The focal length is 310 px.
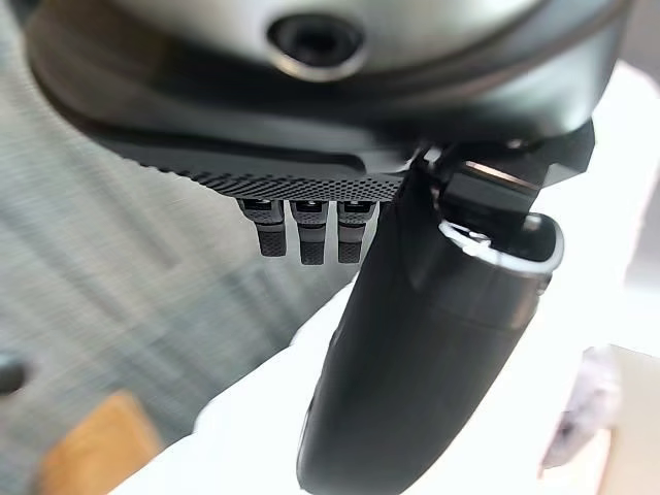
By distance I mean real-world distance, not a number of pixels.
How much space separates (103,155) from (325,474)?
68.5cm

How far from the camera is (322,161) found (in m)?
0.068

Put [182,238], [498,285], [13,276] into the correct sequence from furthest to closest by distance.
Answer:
[182,238], [13,276], [498,285]

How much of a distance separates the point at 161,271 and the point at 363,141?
736 millimetres

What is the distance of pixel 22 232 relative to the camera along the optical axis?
0.507 m

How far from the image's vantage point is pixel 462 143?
64mm

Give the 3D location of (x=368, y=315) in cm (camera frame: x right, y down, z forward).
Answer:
(0.6, 1.4, 8.1)

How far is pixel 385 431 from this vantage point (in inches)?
3.24

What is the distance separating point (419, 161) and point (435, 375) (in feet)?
0.168

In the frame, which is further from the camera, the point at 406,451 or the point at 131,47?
the point at 406,451

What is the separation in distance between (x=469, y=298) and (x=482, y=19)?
0.161 ft

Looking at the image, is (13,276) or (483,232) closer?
(483,232)

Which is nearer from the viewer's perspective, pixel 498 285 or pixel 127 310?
pixel 498 285

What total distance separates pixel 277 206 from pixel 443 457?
0.224m

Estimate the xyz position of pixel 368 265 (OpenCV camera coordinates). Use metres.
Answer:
(0.006, 0.002, 0.081)

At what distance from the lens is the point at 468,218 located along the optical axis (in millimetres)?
71

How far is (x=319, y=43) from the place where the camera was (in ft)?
0.157

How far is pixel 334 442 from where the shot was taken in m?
0.085

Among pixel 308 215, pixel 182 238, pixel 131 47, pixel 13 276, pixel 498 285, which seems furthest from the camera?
pixel 182 238

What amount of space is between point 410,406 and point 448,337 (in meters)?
0.022

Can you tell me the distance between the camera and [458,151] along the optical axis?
0.065m

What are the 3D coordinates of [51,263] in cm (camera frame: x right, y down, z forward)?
(-51.0, 0.7, 54.1)

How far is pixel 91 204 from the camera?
566 mm
